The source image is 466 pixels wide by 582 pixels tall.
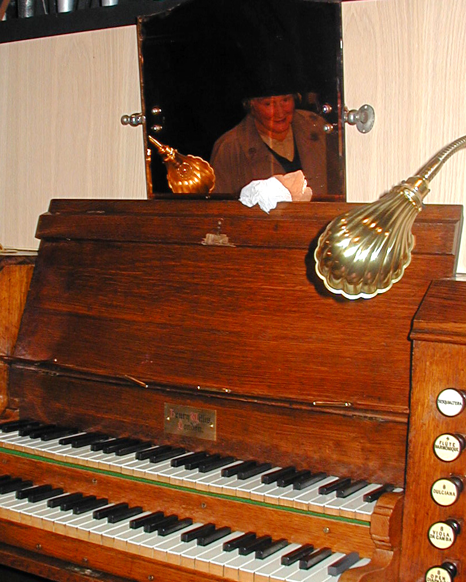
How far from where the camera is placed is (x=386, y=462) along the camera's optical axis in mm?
1713

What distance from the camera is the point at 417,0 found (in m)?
2.08

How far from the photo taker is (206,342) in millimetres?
2002

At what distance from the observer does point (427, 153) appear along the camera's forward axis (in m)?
2.09

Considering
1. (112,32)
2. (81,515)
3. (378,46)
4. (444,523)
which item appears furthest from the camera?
(112,32)

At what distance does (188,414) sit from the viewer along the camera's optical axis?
6.50 feet

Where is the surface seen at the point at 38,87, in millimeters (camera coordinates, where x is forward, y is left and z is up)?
(2734, 642, 670)

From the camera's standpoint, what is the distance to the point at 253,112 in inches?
85.6

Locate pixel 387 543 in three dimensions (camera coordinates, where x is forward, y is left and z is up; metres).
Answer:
(1.52, -0.28, -0.46)

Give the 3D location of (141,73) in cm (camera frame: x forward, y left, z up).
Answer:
(241, 26, 63)

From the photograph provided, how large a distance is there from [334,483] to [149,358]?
2.00ft

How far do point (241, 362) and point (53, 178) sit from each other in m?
1.13

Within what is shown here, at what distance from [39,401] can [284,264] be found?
2.63 feet

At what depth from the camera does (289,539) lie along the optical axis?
165 centimetres

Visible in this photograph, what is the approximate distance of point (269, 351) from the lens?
191 centimetres

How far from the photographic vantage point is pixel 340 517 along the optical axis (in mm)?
1577

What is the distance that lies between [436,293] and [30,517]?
99cm

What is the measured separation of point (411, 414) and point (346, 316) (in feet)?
1.17

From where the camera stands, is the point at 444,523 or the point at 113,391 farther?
the point at 113,391

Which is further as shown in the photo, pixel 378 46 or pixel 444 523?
pixel 378 46

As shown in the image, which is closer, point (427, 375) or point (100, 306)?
point (427, 375)

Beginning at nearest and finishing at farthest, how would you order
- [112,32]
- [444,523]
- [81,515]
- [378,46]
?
[444,523] < [81,515] < [378,46] < [112,32]

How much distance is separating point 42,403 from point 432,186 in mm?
1173
